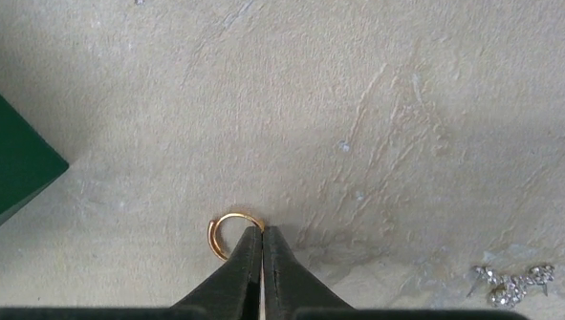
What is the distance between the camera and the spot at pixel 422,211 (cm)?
15.0 cm
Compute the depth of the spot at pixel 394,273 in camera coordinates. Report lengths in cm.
15.7 cm
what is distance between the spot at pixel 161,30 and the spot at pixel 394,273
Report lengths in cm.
12.0 cm
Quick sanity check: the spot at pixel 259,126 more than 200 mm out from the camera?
no
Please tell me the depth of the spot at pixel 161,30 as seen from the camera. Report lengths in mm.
132 mm
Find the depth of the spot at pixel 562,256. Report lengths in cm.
15.4 cm
